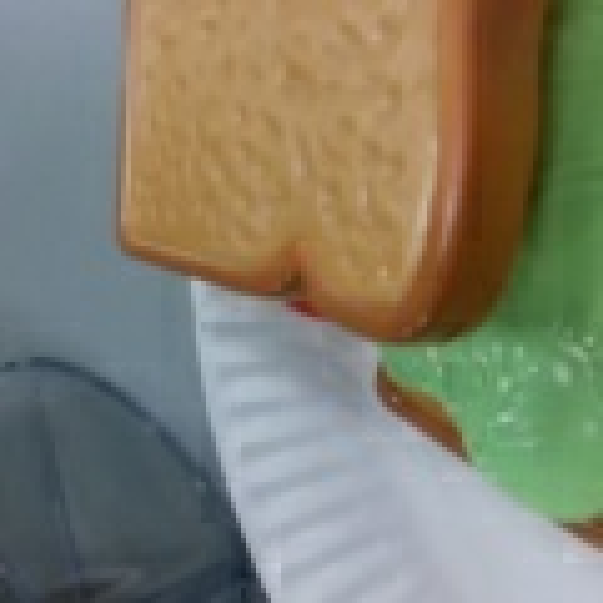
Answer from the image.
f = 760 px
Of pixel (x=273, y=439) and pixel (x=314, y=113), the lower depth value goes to pixel (x=314, y=113).
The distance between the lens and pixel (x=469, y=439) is 119 millimetres.
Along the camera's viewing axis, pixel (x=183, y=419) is 212 millimetres out.
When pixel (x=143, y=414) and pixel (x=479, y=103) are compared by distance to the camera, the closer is pixel (x=479, y=103).
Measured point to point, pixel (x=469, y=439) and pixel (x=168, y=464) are 121 millimetres apart.
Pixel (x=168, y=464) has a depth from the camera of 217 millimetres.
